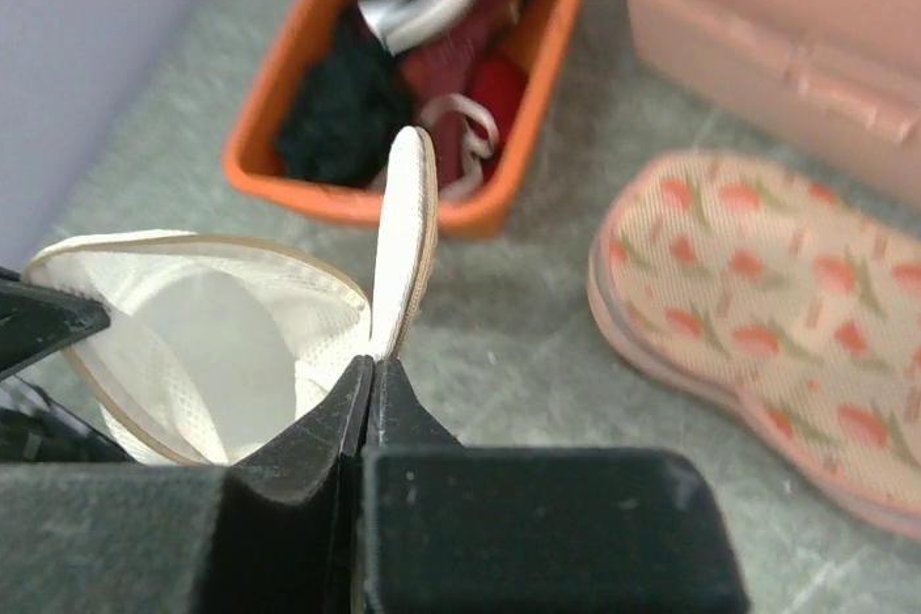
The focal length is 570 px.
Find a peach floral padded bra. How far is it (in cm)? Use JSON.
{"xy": [769, 300], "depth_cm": 40.0}
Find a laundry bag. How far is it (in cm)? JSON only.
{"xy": [244, 322], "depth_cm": 27.4}
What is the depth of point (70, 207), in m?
0.757
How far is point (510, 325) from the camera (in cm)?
48.8
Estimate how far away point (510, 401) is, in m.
0.464
